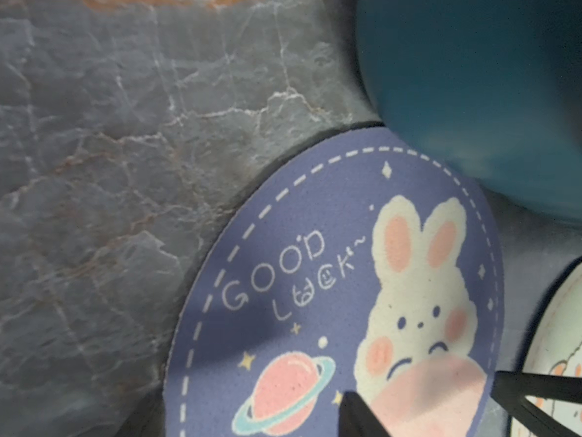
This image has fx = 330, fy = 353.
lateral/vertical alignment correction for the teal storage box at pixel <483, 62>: right: 5.1 cm / up: 8.5 cm
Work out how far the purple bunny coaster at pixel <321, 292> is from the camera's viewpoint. roughly 11.7 cm
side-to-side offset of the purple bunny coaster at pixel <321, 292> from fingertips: right: 2.8 cm
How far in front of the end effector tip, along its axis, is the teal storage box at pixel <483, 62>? roughly 1.6 cm
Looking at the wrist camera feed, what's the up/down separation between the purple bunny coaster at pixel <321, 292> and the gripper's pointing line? up: 1.6 cm
